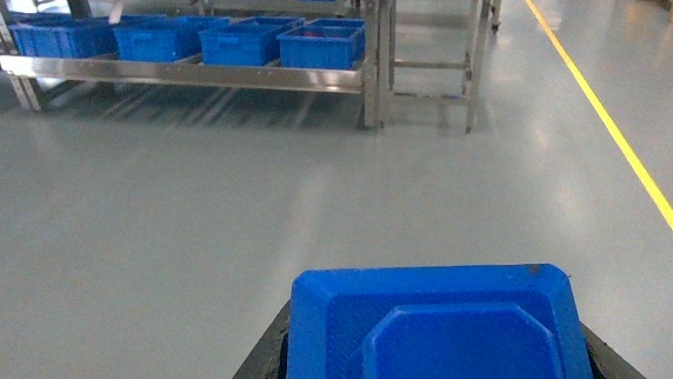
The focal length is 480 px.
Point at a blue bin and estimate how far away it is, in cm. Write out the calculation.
Pixel: (308, 46)
Endpoints: (280, 46), (356, 49)
Size in pixels = sqrt((356 - 280)^2 + (49 - 46)^2) = 76 px
Physical size: about 35.3 cm
Distance from the camera = focal length * physical size / size in pixels = 480 * 35.3 / 76 = 222.9 cm
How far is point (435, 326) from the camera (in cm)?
6.8
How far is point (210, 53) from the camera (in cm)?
229.6
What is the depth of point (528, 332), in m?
0.069
